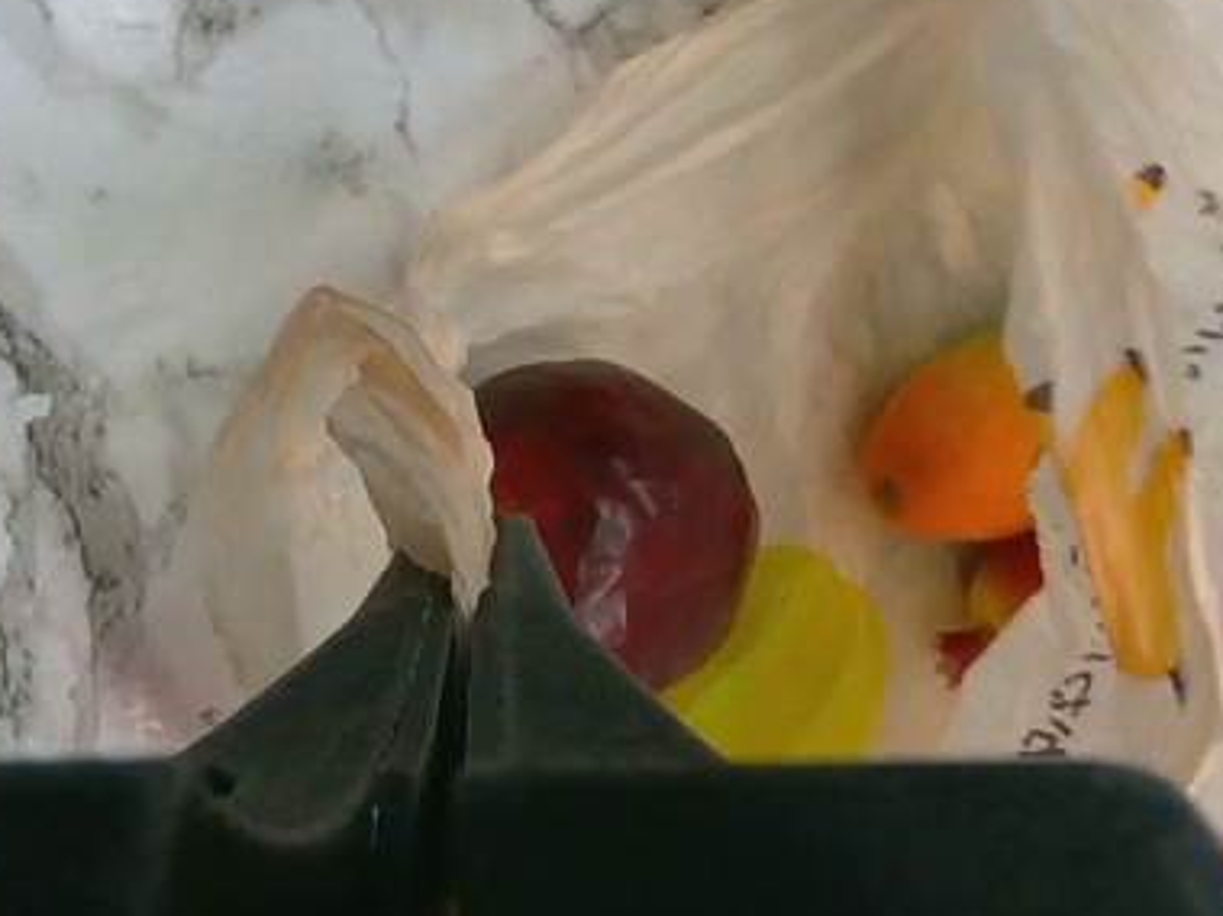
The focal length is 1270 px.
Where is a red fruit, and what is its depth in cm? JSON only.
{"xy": [634, 491], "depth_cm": 25.8}
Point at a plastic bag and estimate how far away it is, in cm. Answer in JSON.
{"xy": [850, 162], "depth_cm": 34.5}
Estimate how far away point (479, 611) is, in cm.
11.0
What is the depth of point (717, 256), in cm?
33.3
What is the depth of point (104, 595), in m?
0.276
